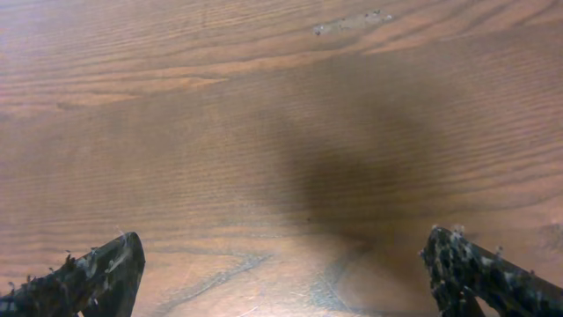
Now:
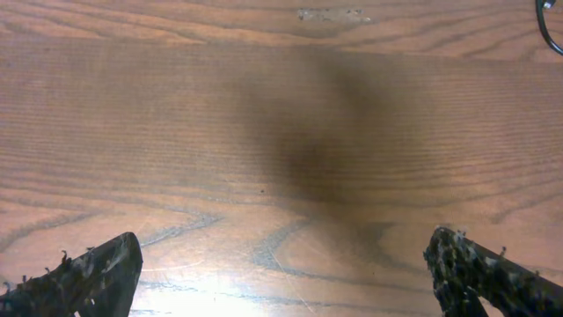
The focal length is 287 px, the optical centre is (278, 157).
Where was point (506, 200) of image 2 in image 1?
out of view
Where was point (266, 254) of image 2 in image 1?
[326, 292]
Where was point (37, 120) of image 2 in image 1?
[84, 183]
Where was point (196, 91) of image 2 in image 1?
[224, 126]
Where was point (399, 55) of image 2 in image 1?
[434, 44]
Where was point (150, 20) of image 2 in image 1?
[175, 71]
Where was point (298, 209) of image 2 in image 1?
[353, 233]
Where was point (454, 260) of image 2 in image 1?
on the gripper
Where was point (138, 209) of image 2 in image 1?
[181, 257]
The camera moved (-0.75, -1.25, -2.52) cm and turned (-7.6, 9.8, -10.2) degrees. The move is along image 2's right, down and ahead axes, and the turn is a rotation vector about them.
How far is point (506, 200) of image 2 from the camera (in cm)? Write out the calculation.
Match in image 1: out of view, so can't triangulate
Depth ≈ 27.7 cm
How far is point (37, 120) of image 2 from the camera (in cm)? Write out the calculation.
Match in image 1: (84, 183)
Lens distortion: small
With the camera's turn undone = (84, 183) rotated by (7.6, -9.8, 10.2) degrees = (3, 101)
Disparity in x = 3 - 37 = -34 px
Pixels from centre = 3 - 278 = -275 px
Depth = (focal length · move right - pixels from centre · move ahead) / disparity = (287 · (-0.75) - (-275) · (-2.52)) / (-34) = (-215.25 - 693) / (-34) = -908.25 / (-34) = 26.7 cm
